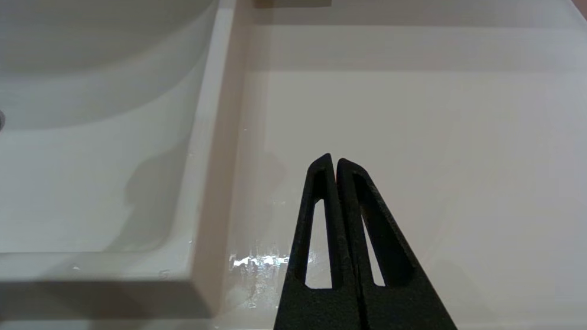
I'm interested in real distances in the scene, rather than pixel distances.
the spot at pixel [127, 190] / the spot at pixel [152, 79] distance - 0.137 metres
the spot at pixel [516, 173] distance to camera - 0.285 metres
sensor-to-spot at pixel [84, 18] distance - 0.415 metres
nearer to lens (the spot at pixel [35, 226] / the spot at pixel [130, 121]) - The spot at pixel [35, 226]
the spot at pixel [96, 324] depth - 0.231 metres
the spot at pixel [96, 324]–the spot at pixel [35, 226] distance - 0.143 metres
